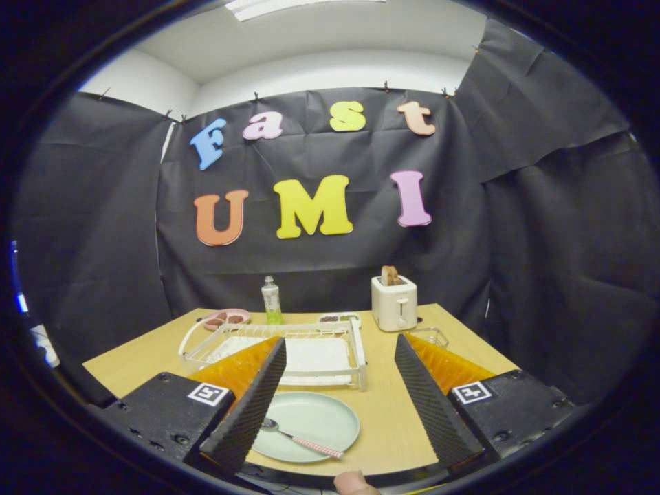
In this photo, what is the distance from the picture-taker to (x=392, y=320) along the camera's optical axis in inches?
24.70

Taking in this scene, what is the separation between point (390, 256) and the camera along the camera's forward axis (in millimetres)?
962

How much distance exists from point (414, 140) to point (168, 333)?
1.493 meters

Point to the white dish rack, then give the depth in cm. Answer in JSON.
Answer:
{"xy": [317, 356], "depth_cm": 49.7}

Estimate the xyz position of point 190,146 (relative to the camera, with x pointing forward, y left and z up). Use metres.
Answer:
(0.998, 0.853, 0.707)

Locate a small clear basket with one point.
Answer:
(428,337)

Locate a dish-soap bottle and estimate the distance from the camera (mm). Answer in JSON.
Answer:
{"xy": [271, 301], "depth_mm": 730}

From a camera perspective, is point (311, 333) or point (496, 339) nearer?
point (311, 333)

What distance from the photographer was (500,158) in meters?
0.700

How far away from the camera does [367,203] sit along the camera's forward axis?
0.977m

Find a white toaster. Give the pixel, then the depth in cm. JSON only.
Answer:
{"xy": [394, 302], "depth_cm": 62.6}

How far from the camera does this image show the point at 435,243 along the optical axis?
961 mm

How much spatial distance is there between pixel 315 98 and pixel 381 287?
1.202m

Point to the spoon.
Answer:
(302, 439)

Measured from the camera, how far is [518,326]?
2.075 ft

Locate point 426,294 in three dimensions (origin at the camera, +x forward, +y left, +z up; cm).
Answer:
(93.6, -44.5, -24.9)

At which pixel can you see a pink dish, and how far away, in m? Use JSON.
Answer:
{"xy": [226, 318], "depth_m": 0.762}

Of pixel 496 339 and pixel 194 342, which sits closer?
pixel 194 342

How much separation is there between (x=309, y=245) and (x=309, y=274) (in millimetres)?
149

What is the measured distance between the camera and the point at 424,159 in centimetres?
95.0

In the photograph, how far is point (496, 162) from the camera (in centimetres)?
74.1

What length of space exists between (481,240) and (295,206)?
3.003 ft

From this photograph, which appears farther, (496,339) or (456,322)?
(496,339)
